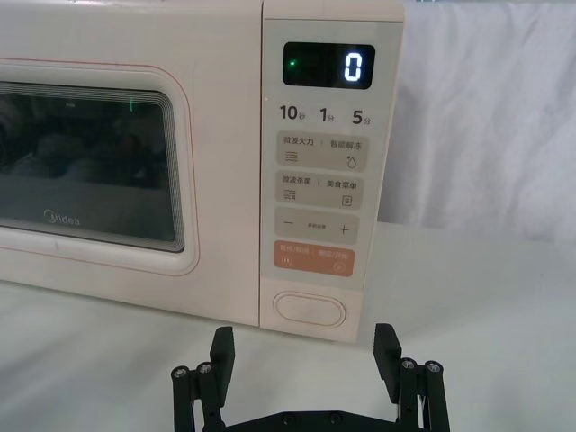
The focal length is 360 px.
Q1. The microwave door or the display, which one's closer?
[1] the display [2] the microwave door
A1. [1]

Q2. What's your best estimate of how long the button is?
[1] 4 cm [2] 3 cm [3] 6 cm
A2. [3]

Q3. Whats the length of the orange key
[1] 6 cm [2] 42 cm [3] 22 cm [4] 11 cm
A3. [1]

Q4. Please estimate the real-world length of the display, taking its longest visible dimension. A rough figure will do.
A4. 5 cm

